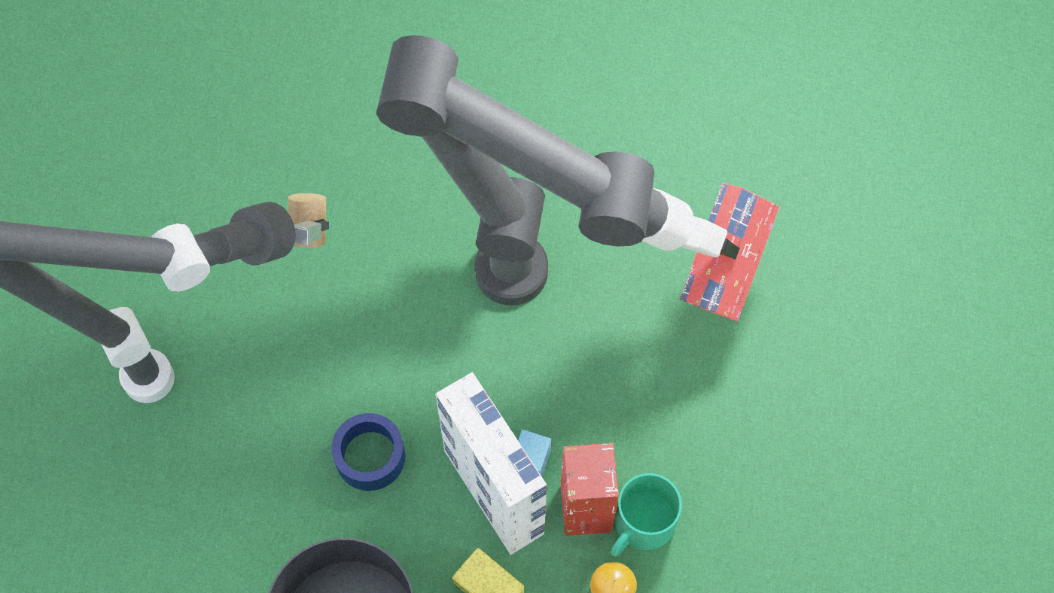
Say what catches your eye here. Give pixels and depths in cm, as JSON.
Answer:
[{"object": "mug", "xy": [647, 512], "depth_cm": 218.1}]

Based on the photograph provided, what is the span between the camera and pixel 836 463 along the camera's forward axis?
7.267ft

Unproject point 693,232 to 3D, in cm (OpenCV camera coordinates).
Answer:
(22.1, -8.5, 201.9)

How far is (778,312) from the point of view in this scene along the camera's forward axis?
2.310 meters

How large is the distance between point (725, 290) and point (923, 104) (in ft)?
1.862

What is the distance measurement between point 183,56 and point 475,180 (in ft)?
2.395

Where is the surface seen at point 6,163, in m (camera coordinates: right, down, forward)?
(-0.825, -0.211, 2.410)

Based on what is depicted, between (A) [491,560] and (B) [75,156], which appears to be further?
(B) [75,156]

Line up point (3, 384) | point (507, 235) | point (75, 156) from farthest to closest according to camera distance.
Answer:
point (75, 156), point (3, 384), point (507, 235)

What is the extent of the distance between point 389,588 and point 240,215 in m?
0.565

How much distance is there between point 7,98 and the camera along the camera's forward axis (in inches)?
96.75

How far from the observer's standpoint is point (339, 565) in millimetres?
2150

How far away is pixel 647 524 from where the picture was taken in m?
2.174

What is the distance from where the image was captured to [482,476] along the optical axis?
1997mm

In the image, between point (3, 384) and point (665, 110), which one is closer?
point (3, 384)

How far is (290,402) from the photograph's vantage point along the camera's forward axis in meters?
2.251

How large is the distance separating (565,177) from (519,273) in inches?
15.43

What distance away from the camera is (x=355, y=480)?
2.157 meters
